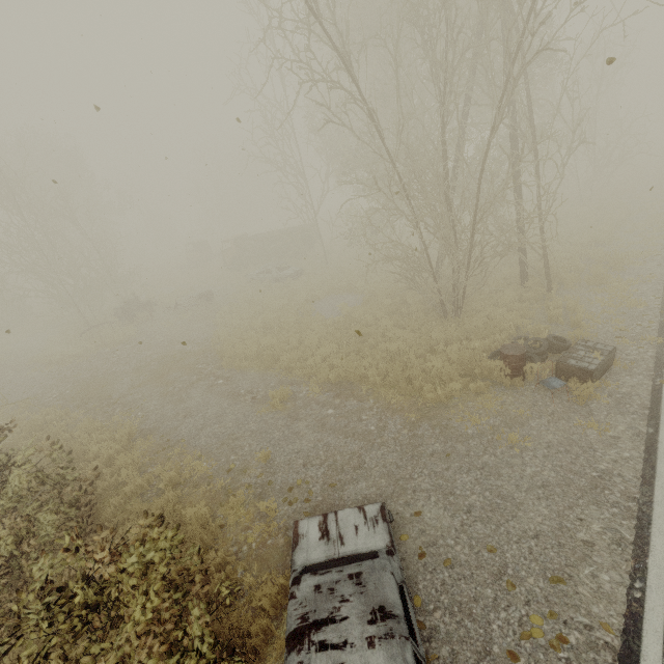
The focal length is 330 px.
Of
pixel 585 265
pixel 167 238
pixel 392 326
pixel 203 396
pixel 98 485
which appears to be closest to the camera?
pixel 98 485

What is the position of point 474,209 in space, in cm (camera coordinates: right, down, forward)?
(455, -392, 1059)

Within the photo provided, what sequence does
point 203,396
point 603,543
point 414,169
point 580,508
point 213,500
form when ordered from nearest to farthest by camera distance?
point 603,543 → point 580,508 → point 213,500 → point 414,169 → point 203,396

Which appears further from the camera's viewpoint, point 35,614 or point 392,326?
point 392,326

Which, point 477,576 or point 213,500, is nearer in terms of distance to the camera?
point 477,576

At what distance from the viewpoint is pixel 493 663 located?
4.03 metres

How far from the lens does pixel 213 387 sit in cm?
1191

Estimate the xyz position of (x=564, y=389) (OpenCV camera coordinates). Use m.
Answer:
(5.51, 1.36, 7.85)

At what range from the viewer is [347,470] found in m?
7.34

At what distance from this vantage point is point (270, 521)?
21.7 feet

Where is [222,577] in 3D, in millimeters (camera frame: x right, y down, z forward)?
(-1757, 3938, 5328)

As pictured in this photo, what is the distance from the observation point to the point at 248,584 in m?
5.57

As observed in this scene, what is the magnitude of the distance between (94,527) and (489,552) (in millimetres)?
7571

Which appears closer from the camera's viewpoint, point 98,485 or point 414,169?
point 98,485

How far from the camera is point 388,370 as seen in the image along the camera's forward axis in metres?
9.90

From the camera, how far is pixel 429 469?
6.71 m

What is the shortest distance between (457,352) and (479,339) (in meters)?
0.82

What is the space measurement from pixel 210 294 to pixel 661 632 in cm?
2397

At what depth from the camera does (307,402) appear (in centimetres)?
992

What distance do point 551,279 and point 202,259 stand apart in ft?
102

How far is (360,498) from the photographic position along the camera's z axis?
661 cm
